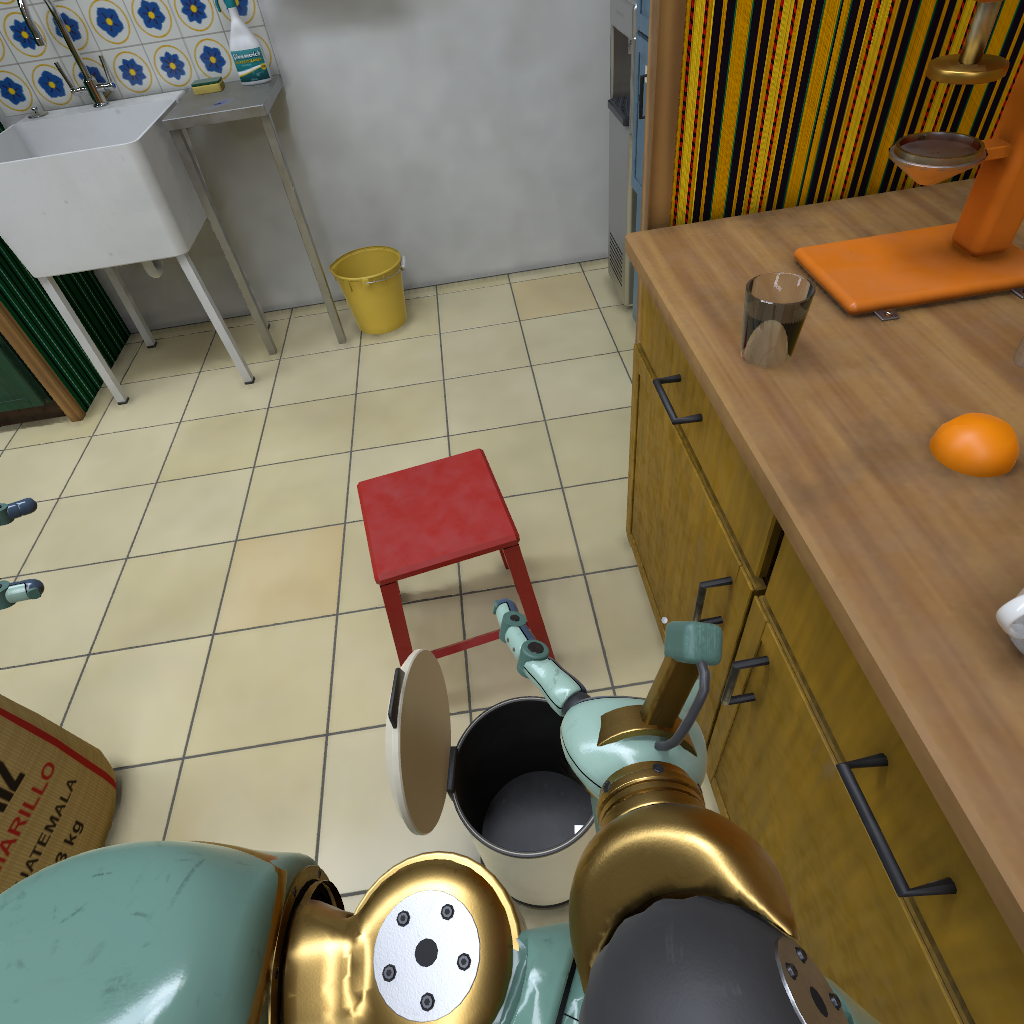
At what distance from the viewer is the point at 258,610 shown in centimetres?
168.8

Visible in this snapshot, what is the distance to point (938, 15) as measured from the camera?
35.71 inches

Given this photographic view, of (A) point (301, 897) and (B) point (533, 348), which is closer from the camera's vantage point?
(A) point (301, 897)

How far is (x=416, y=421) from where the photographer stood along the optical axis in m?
2.179

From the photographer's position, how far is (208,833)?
51.32 inches

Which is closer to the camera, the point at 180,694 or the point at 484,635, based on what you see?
the point at 484,635

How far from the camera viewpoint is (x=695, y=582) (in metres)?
1.065

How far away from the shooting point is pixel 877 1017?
0.652 m

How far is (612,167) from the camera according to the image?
92.48 inches

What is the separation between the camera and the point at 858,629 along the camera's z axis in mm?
526

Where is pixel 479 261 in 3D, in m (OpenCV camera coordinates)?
(-0.145, -1.117, 2.794)

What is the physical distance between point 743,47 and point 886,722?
0.928 meters

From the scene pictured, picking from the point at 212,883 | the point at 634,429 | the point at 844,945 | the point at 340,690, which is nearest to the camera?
the point at 212,883

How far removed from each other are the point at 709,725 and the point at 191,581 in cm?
144.3

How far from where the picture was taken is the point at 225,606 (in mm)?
1709

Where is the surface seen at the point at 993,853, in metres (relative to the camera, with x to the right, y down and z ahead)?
(0.312, 0.221, 0.407)

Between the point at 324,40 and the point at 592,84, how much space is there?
0.971m

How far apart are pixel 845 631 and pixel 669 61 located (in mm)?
837

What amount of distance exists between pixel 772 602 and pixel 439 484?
0.728m

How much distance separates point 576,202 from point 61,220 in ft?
6.112

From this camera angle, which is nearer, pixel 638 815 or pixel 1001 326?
pixel 638 815

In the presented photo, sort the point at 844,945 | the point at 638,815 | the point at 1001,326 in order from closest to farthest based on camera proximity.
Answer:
the point at 638,815
the point at 844,945
the point at 1001,326

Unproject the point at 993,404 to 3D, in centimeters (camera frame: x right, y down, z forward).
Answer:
(52.9, -11.8, 68.8)
